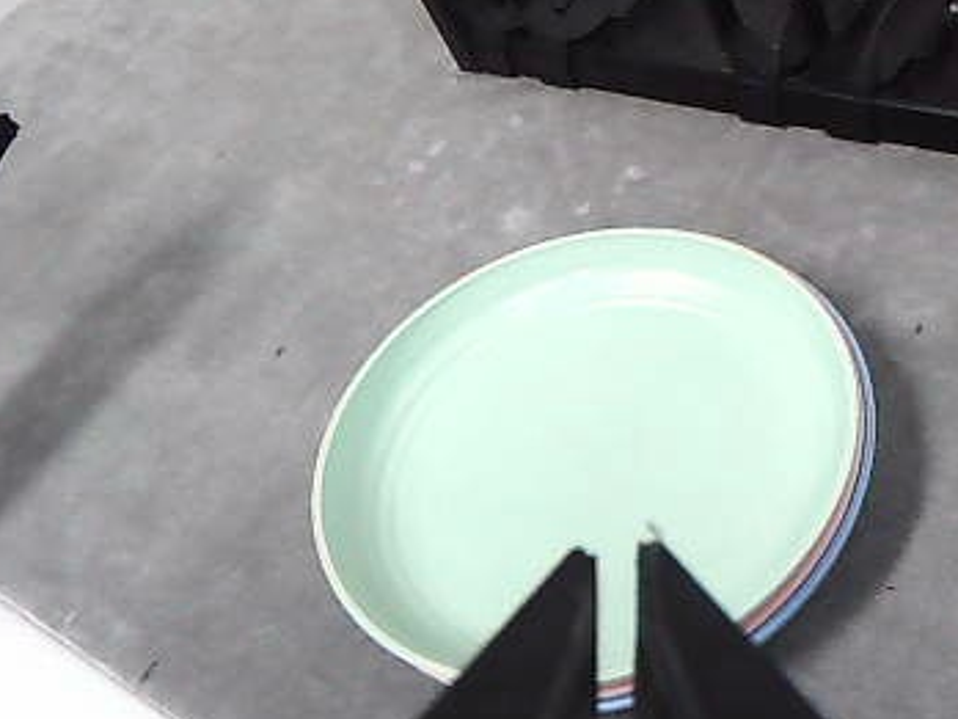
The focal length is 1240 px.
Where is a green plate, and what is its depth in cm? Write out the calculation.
Pixel: (604, 389)
Endpoints: (334, 588), (844, 333)
Size in the image = √((844 - 334)² + (588 - 333)²) = 570 px
Actual size ≈ 20.5 cm
Distance from the camera = focal length · actual size / size in the image = 1240 · 20.5 / 570 = 44.6 cm
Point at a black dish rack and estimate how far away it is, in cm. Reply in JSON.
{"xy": [750, 4], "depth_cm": 57.0}
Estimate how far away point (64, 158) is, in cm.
77.4
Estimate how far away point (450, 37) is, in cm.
67.0
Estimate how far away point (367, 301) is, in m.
0.59
